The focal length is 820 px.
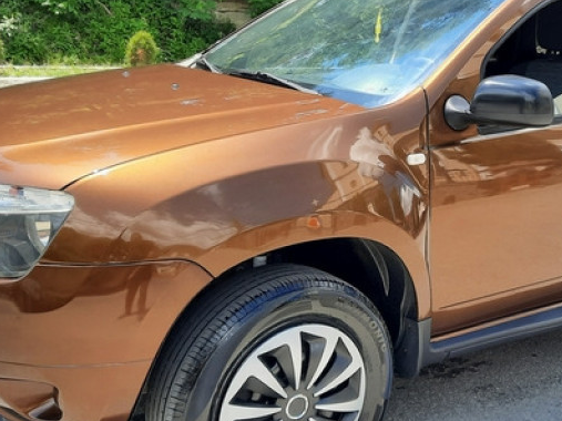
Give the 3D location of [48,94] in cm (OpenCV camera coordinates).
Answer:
(-87, -44, 323)

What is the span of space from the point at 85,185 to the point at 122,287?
30 centimetres

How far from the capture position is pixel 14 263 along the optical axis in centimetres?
235

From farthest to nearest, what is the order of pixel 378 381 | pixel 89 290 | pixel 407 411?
1. pixel 407 411
2. pixel 378 381
3. pixel 89 290

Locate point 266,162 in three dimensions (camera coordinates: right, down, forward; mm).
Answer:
(-40, -146, 2489)

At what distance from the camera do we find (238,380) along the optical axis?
8.26 feet

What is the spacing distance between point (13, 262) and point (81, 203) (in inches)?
9.7

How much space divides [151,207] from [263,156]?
380mm

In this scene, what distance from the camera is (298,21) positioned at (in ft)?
12.3

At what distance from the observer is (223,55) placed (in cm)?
374

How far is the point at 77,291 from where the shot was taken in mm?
2308

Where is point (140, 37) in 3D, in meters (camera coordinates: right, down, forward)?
(-2.14, -2.67, 12.86)

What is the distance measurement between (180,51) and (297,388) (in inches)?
562

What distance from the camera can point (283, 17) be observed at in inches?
154

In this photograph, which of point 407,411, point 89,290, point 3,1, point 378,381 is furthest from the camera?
point 3,1

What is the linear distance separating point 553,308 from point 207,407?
159cm

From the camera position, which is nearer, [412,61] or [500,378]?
[412,61]

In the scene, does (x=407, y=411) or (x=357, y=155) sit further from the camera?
(x=407, y=411)

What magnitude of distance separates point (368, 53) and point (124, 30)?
44.3ft

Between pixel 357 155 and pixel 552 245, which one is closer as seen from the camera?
pixel 357 155

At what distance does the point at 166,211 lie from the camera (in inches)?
91.8

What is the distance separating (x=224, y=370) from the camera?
2462 millimetres

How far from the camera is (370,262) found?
290 centimetres
